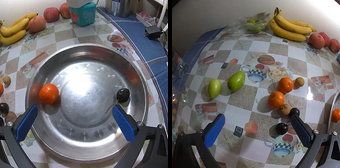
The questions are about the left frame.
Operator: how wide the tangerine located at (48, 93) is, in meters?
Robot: approx. 0.035 m
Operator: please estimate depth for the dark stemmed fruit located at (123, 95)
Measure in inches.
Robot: approx. 5.7 in
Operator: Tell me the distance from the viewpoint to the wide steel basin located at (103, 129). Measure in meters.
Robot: approx. 0.139 m
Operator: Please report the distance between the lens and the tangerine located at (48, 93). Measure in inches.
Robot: approx. 5.8 in
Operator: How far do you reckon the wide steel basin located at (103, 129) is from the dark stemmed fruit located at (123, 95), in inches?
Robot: approx. 2.9 in
